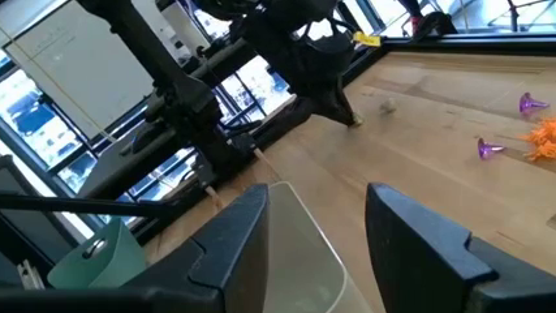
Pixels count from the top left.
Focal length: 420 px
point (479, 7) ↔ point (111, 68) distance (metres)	2.89
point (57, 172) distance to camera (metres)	3.61
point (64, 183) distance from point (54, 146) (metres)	0.32
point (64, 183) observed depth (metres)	3.64
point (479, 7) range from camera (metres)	3.04
